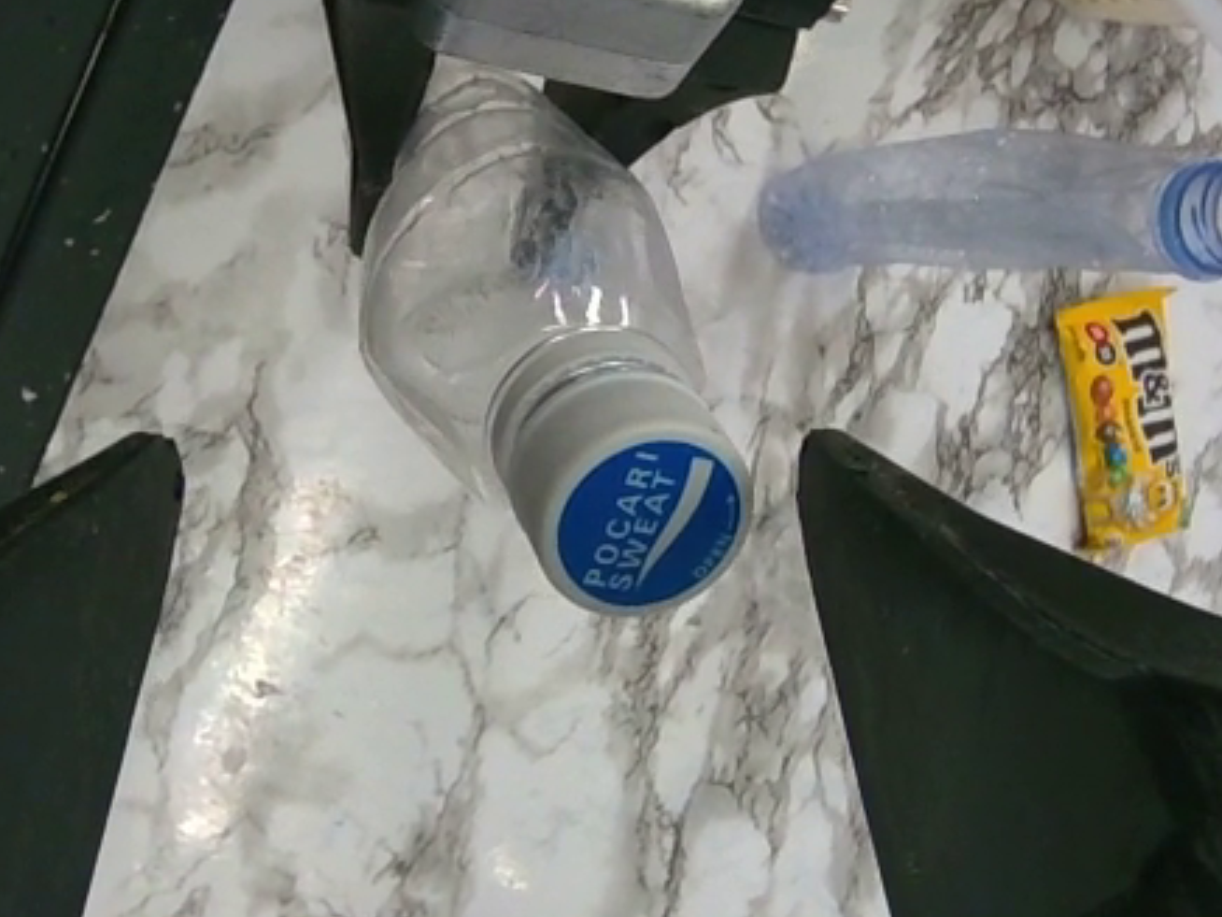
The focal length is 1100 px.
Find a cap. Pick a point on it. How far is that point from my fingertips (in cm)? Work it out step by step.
Where the fingertips would meet: at (483, 460), depth ≈ 14.9 cm
Cap: at (623, 475), depth ≈ 13.7 cm
Ahead = object depth - fingertip depth = 13.7 - 14.9 = -1.2 cm
Right of the fingertips ≈ 1.8 cm
Down from the fingertips ≈ 0.0 cm
Distance = √(ahead² + right² + down²) = √((-1.2)² + 1.8² + 0.0²) = 2.2 cm
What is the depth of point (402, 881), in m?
0.45
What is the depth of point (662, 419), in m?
0.14
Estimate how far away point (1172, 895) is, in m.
0.07
